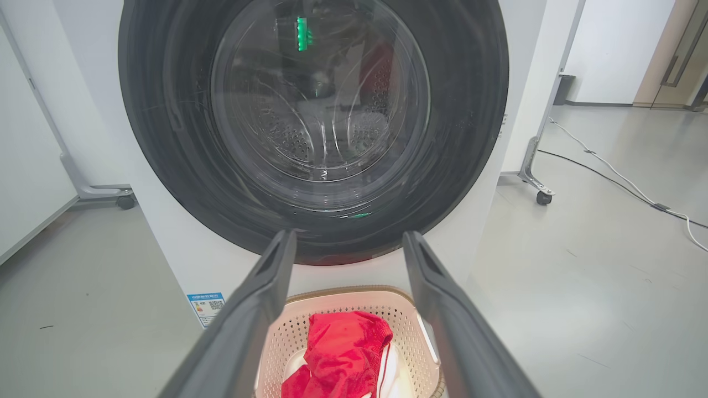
Q: What's the distance between the point at [469, 214] and the point at [487, 24]? [inches] Leave out the unit.
A: 11.0
Q: depth check: the point at [527, 166] beyond the point at [250, 207]? Return a boolean.
A: True
Q: Between the point at [78, 357] and the point at [395, 118], what's closest to the camera?
A: point at [395, 118]
Q: What's the distance to the point at [487, 24] from the camera position? [inches] Leave out the unit.
A: 11.5
Q: Camera distance of the point at [280, 226]? [inches] Leave out the unit.
A: 16.6
Q: Where along the depth axis is the point at [469, 214], counting from the camera? [inches] Leave out the unit.
A: 18.3
